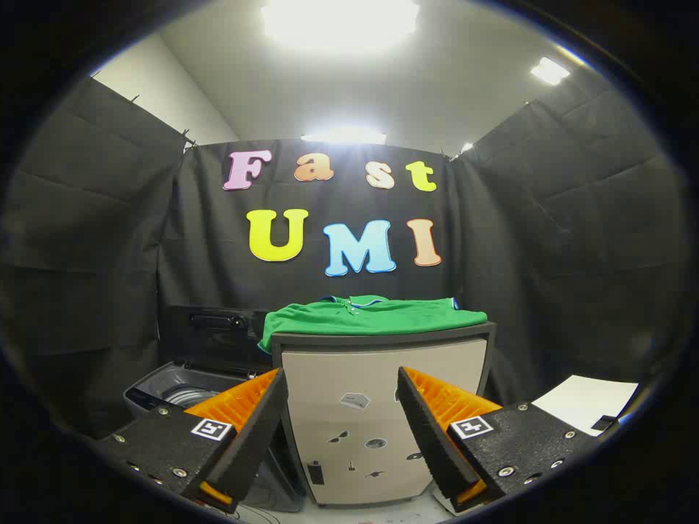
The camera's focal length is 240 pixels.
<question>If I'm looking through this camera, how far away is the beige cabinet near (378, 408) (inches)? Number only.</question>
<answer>13.9</answer>
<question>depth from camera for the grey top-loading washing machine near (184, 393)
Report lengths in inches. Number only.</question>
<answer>19.6</answer>
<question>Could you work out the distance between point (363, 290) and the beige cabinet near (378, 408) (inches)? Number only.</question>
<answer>32.0</answer>
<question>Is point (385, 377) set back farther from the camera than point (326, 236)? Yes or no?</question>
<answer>No.</answer>
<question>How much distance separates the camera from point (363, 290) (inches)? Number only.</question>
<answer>45.4</answer>
